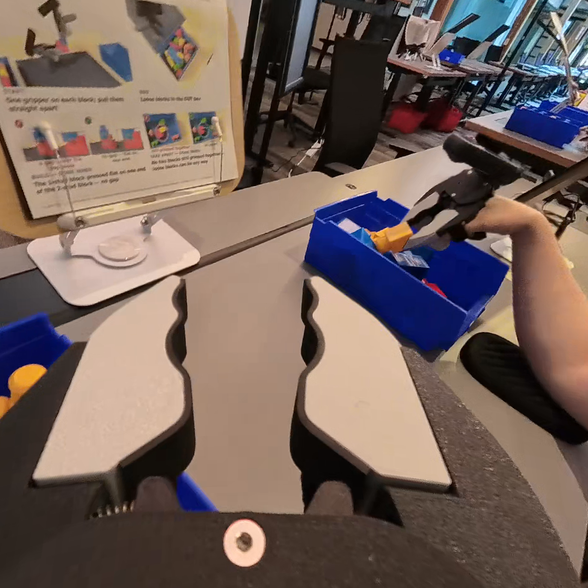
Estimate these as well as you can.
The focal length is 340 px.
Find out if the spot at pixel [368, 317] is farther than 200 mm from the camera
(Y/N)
N
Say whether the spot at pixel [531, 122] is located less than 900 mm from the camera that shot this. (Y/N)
N
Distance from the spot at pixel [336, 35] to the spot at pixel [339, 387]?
Around 1531 mm
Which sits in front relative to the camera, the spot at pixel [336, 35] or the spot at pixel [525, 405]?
The spot at pixel [525, 405]
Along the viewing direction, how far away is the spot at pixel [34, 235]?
Around 322 mm
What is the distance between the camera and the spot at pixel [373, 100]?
Around 1631 mm
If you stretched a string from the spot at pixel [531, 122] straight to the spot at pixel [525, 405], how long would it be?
Around 1920 mm
